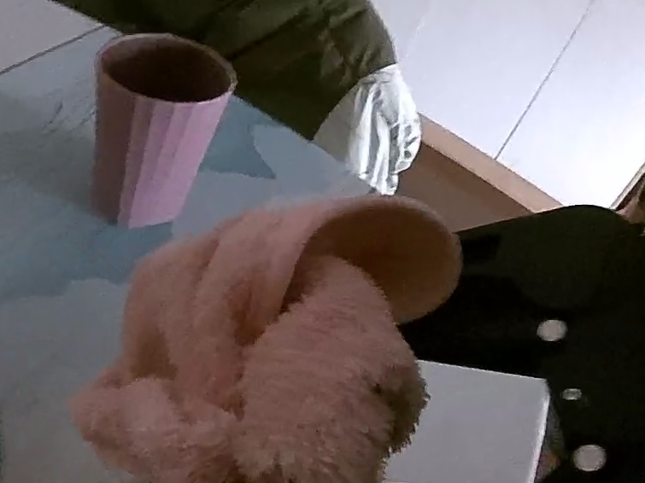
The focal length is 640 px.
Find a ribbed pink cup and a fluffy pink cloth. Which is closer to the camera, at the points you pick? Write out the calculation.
Ribbed pink cup: pixel (158, 127), depth ≈ 32.5 cm
Fluffy pink cloth: pixel (260, 392), depth ≈ 11.9 cm
Compare the depths: 11.9 < 32.5
Answer: fluffy pink cloth
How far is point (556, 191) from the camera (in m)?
1.931
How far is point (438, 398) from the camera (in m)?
0.382
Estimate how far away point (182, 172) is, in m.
0.369
